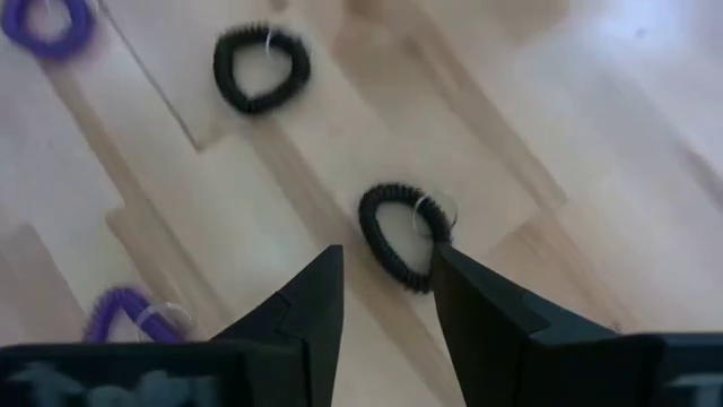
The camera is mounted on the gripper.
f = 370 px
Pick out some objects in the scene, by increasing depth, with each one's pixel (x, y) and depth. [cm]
1. purple coil wristband: [130, 301]; 17.7 cm
2. black coil wristband: [409, 196]; 18.8 cm
3. black coil wristband: [235, 40]; 19.6 cm

